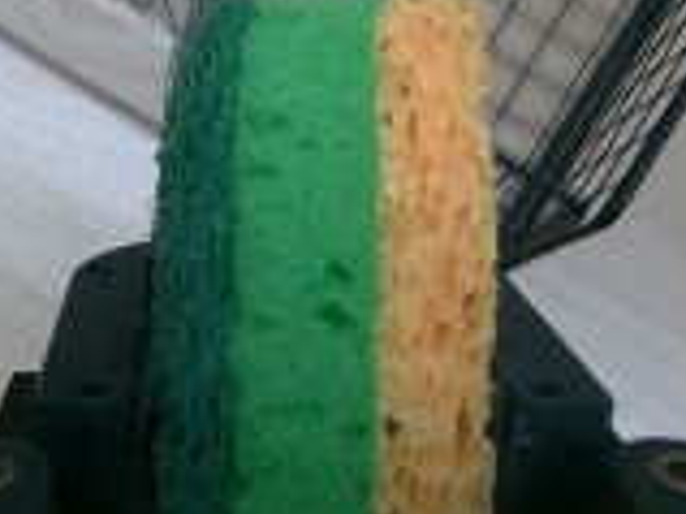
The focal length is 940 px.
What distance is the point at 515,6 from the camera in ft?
0.915

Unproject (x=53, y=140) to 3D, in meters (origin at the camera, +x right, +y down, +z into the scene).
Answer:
(-0.082, -0.033, 0.258)

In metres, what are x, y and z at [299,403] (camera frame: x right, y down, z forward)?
(-0.003, 0.011, 0.069)

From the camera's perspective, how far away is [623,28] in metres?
0.281

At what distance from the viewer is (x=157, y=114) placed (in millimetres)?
262

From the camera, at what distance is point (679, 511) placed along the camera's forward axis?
7.1 centimetres

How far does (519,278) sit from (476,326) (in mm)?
197

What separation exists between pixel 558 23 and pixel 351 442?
23.3cm

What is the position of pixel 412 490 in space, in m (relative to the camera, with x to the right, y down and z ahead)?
(0.005, 0.017, 0.070)

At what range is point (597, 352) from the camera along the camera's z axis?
0.265 meters

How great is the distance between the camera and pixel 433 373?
0.071 m

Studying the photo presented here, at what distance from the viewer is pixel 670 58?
0.269 metres

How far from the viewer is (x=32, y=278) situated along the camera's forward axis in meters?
0.250

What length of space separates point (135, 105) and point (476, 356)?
208mm

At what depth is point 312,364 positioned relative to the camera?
6.9 cm
